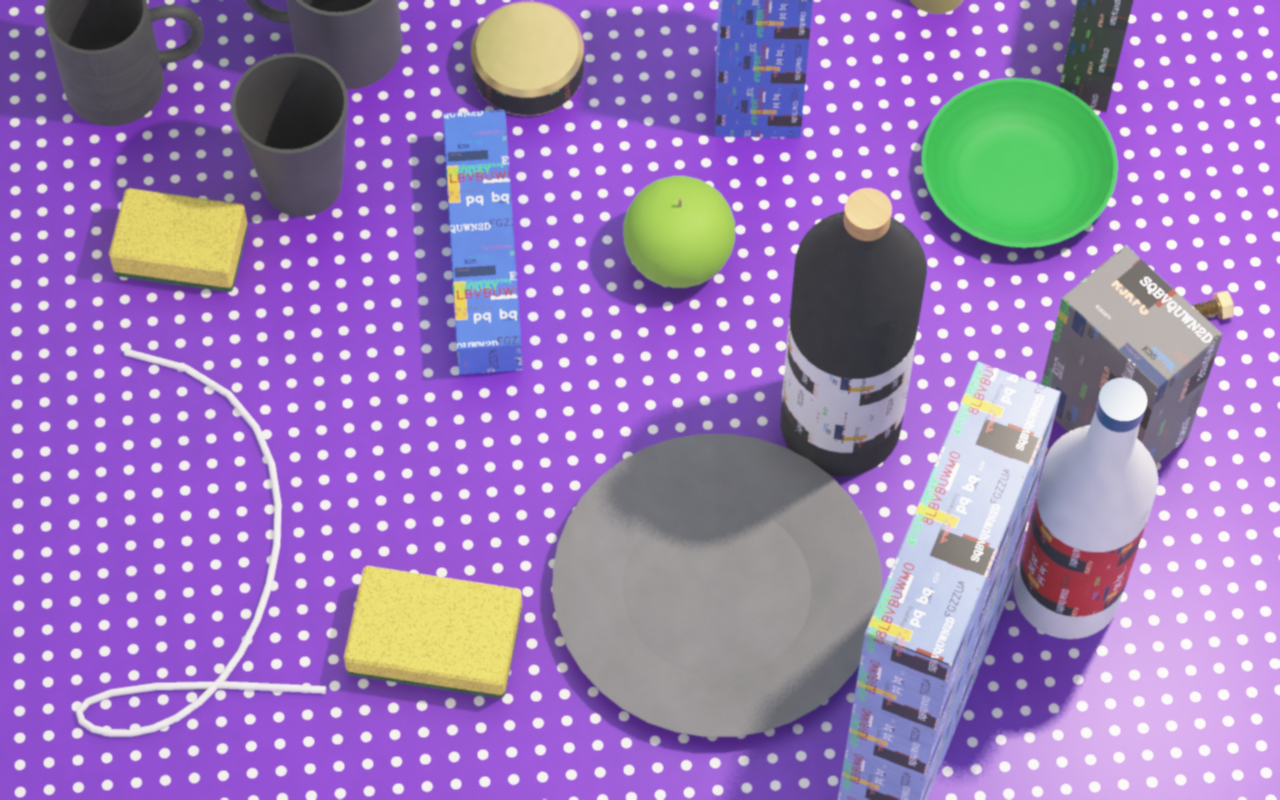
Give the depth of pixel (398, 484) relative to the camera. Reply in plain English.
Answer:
The depth is 2.46 metres.
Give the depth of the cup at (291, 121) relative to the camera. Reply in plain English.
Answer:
The depth is 2.55 metres.
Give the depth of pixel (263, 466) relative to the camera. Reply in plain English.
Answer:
The depth is 2.47 metres.
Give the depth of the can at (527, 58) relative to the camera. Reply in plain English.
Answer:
The depth is 2.58 metres.
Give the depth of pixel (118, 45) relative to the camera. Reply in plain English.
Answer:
The depth is 2.50 metres.
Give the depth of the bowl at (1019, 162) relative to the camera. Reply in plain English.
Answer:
The depth is 2.58 metres.
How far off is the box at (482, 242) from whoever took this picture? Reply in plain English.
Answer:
The box at (482, 242) sits about 2.50 metres away.
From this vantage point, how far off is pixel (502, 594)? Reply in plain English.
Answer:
It's 2.39 metres away.
